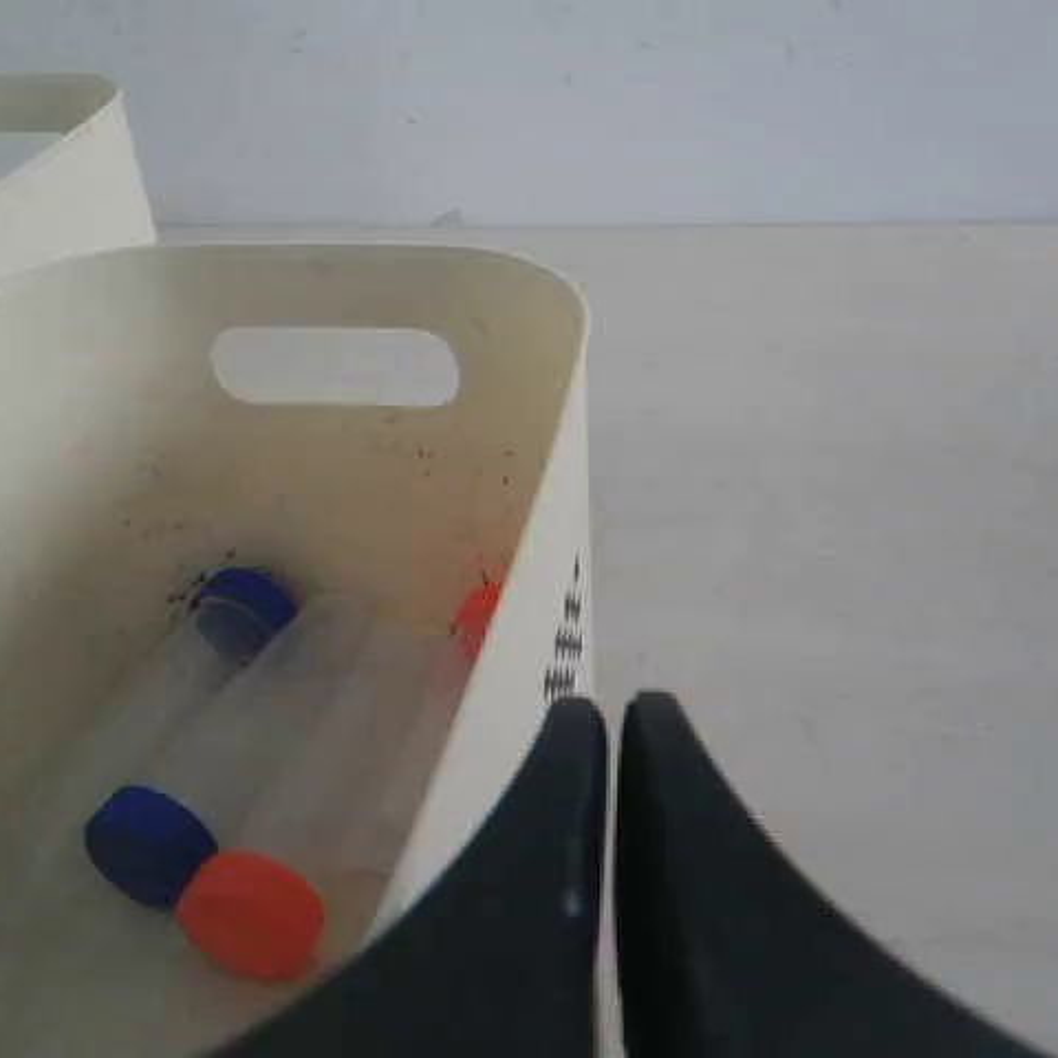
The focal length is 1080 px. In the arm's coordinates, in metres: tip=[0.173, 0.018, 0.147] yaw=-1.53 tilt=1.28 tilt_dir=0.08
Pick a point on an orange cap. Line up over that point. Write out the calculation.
Orange cap: at (252, 913)
Spot straight below the gripper: below the picture
Offset right in the picture ~ -0.102 m
Offset up in the picture ~ 0.073 m
Picture right, in the arm's axes = (cos(yaw), sin(yaw)) = (cos(-1.53), sin(-1.53)) = (0.041, -0.999)
Picture up, in the arm's axes = (-sin(yaw), cos(yaw)) = (0.999, 0.041)
Move = offset right * picture right + offset up * picture up = -0.102 * (0.041, -0.999) + 0.073 * (0.999, 0.041) = (0.069, 0.105) m
Goal = tip + move = (0.173, 0.018) + (0.069, 0.105) = (0.242, 0.123) m
Distance to move = sqrt(0.069**2 + 0.105**2) = 0.126 m
Lined up before the move (within 0.02 m)? 0.126 >= 0.02, so no
